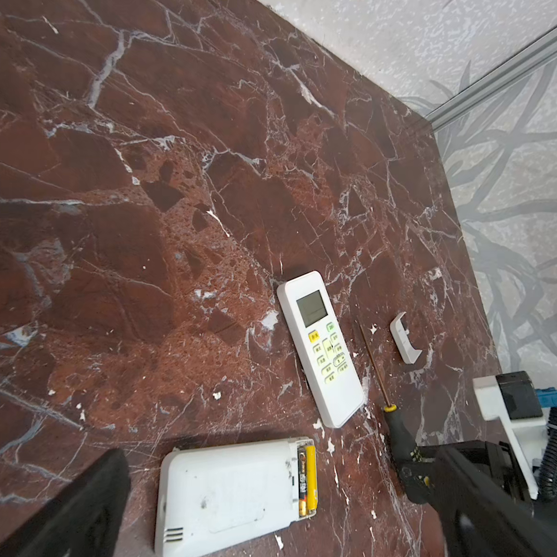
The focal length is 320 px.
Q1. Guess how far the yellow battery at (309, 449) is from the lens.
A1. ~10.4 inches

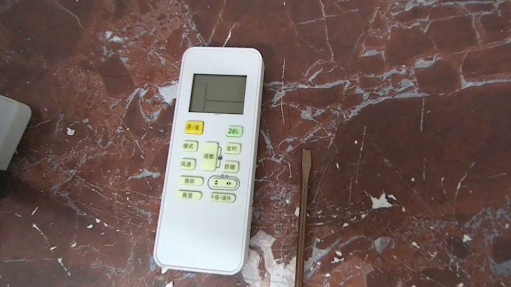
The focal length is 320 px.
Q2. Guess how far the white remote control at (209, 185) is from the lens.
A2. ~7.6 inches

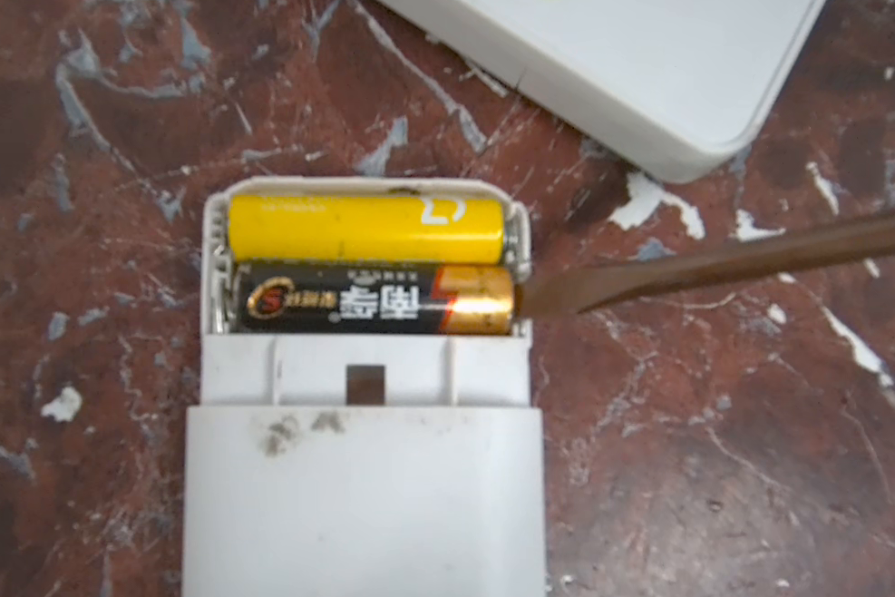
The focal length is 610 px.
Q3. Guess how far the black-and-gold battery at (395, 299) is from the lens.
A3. ~3.6 inches

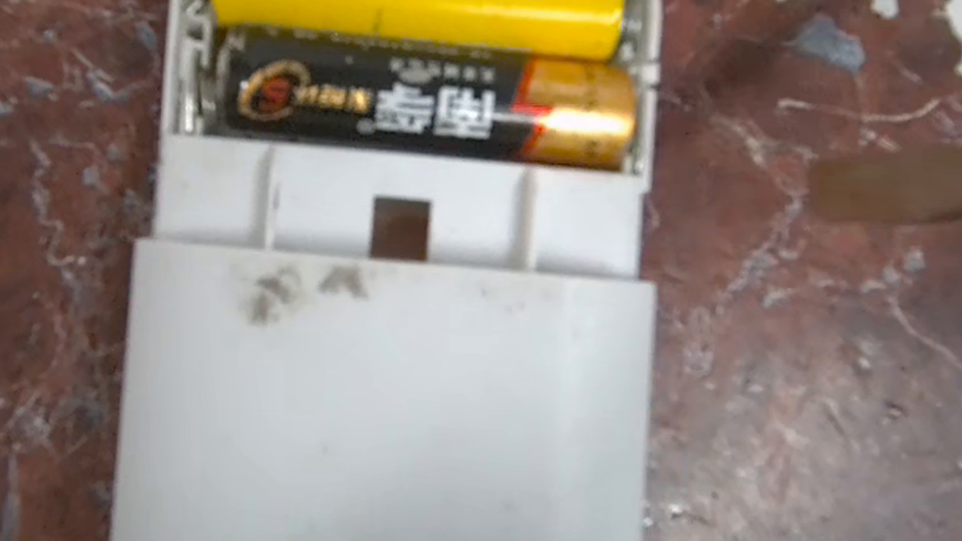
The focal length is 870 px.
Q4. Guess how far the black-and-gold battery is from the lens.
A4. ~3.5 inches

